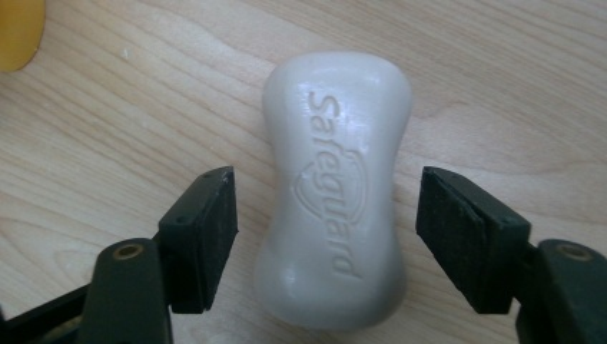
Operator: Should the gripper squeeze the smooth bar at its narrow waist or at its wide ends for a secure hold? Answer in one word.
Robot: Waist
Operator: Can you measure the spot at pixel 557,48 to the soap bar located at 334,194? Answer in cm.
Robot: 10.9 cm.
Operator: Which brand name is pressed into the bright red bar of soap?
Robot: Safeguard, but the soap is white
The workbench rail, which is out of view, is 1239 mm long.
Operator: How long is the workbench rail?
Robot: 1239 mm
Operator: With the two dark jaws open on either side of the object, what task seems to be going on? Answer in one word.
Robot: Grasping
